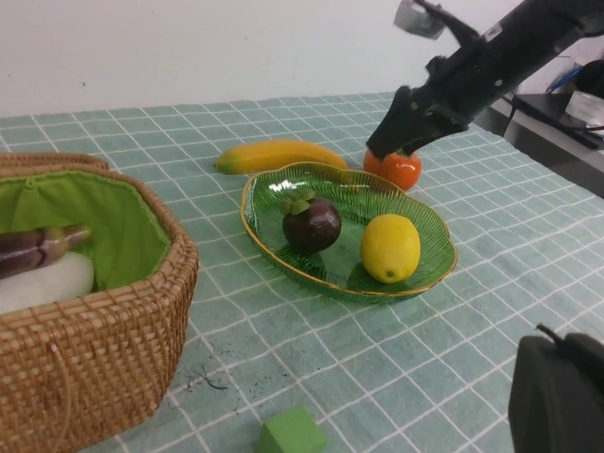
Which of these is closer to the viewer: the spot at (333, 219) or the spot at (477, 229)? Reply in plain English. -> That would be the spot at (333, 219).
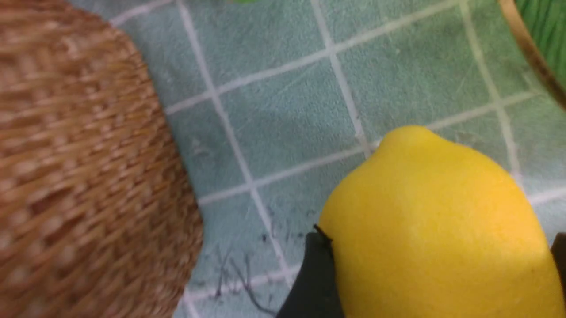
Which of these is closer to the viewer: the spot at (350, 48) or the spot at (46, 181)? Reply in plain English. -> That would be the spot at (46, 181).
